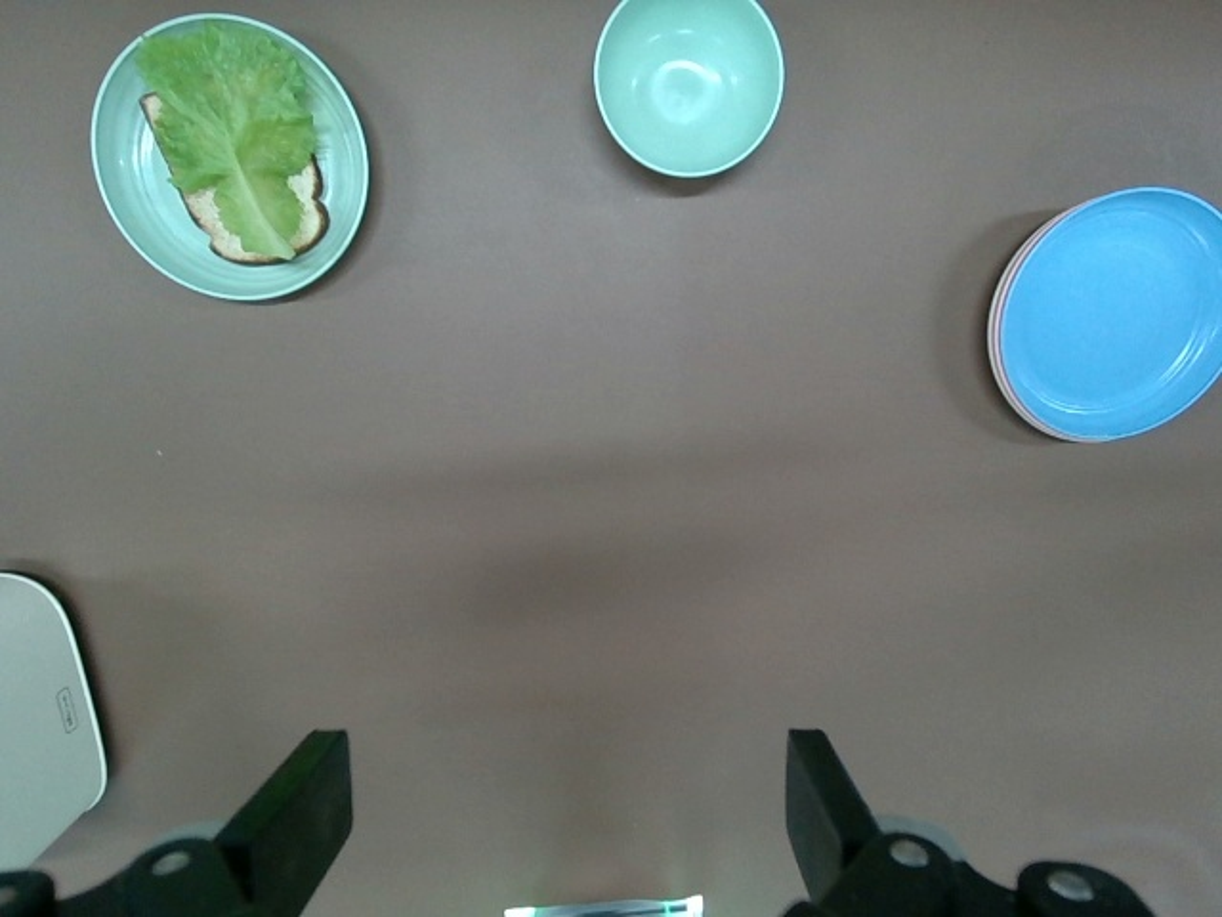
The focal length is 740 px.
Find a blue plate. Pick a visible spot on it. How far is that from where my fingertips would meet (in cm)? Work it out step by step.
Where the fingertips would meet: pixel (570, 746), depth ~ 16.4 cm
Blue plate: pixel (1116, 312), depth ~ 61.0 cm
Ahead = object depth - fingertip depth = 61.0 - 16.4 = 44.6 cm
Right of the fingertips ~ 42.5 cm
Down from the fingertips ~ -19.1 cm
Total distance = sqrt(ahead**2 + right**2 + down**2) = sqrt(44.6**2 + 42.5**2 + (-19.1)**2) = 64.5 cm
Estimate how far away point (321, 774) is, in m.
0.137
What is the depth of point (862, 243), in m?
0.598
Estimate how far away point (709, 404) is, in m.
0.620
